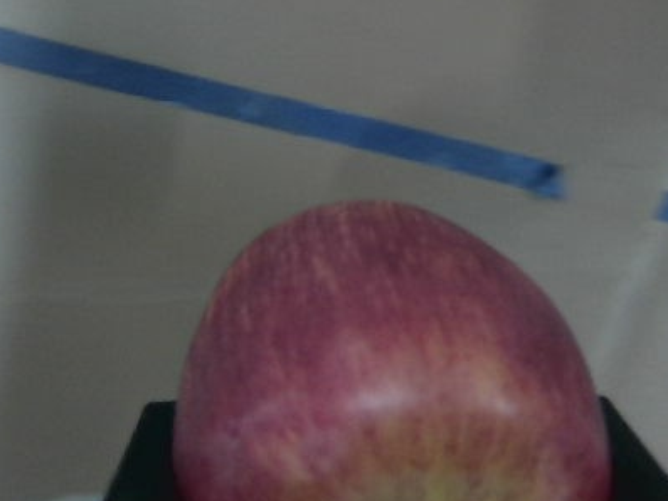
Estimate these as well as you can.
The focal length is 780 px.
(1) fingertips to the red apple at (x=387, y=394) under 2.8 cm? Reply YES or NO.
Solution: NO.
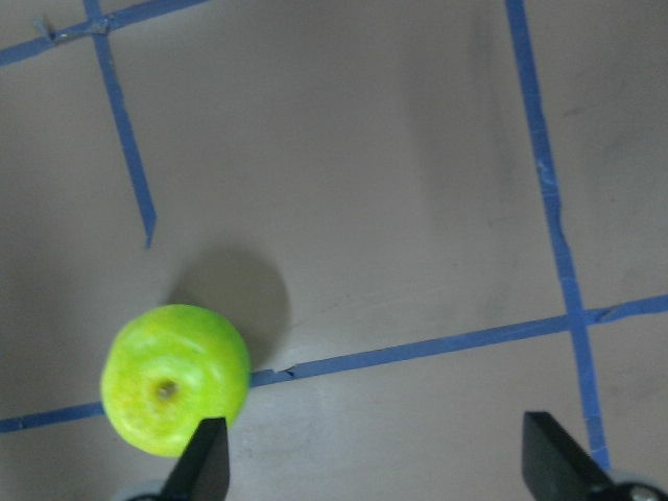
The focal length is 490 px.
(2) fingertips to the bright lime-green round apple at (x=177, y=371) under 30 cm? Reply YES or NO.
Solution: YES.
